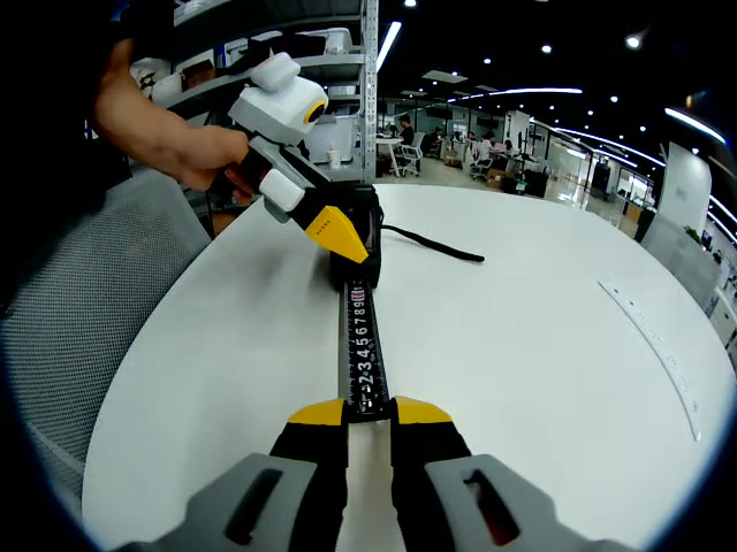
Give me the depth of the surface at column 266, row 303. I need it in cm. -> It's 20.6 centimetres away.
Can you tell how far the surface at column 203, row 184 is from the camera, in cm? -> About 17.2 centimetres from the camera.
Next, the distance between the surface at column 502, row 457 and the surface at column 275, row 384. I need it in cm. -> I'd say 14.7 centimetres.
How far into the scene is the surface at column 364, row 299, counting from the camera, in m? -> The camera is 0.188 metres from the surface at column 364, row 299.
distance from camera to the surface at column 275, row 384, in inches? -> Estimated at 5.5 inches.
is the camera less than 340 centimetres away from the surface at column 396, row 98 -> no
